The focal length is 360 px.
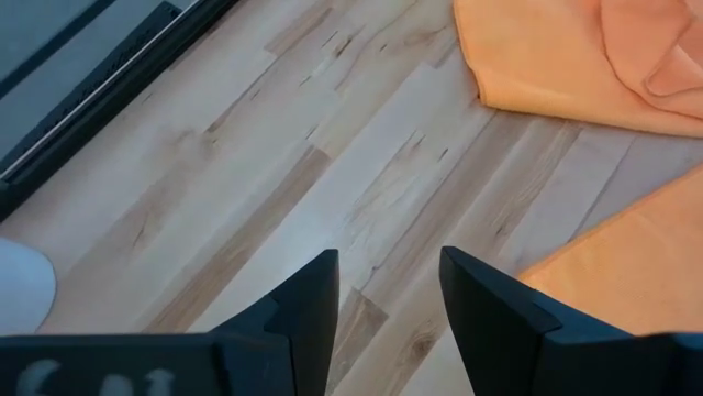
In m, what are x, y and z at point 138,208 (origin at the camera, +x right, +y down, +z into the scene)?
(-0.215, 0.006, 0.352)

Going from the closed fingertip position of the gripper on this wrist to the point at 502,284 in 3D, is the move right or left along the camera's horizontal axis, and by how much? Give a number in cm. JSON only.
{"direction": "right", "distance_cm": 2.3}

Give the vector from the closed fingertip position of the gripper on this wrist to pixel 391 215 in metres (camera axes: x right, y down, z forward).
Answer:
(0.024, -0.007, 0.225)

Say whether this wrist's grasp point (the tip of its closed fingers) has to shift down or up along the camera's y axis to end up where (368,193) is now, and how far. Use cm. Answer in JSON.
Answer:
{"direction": "up", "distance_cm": 2.8}

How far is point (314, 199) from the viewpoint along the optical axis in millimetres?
344

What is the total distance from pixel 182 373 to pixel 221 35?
0.452 meters

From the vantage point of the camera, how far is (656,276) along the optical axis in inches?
11.83

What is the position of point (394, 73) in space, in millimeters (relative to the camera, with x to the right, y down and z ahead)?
(43, -138, 383)

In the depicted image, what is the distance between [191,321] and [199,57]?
0.942ft

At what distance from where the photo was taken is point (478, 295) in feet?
0.258

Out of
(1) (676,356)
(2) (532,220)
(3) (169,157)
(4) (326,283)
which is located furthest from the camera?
(3) (169,157)

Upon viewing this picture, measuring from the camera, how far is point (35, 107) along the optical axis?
141.5cm

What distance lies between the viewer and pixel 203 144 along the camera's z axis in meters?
0.369

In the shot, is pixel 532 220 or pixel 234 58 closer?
pixel 532 220

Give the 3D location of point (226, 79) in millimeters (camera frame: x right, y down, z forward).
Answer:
(-142, -135, 392)

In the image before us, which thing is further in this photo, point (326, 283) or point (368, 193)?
point (368, 193)

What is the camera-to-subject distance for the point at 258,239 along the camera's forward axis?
1.098 ft

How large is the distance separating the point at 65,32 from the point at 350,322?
193.2 centimetres

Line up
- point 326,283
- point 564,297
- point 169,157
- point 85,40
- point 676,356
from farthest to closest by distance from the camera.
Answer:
point 85,40 > point 169,157 > point 564,297 > point 326,283 > point 676,356

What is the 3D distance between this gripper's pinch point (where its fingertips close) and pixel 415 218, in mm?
228

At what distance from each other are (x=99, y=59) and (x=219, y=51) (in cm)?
146.7

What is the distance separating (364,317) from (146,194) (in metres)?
0.248

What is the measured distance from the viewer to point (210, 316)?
316 millimetres

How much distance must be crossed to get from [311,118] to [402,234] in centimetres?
15.3

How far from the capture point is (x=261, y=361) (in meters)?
0.045

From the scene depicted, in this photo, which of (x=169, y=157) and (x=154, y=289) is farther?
(x=169, y=157)

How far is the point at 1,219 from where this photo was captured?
35.3 centimetres
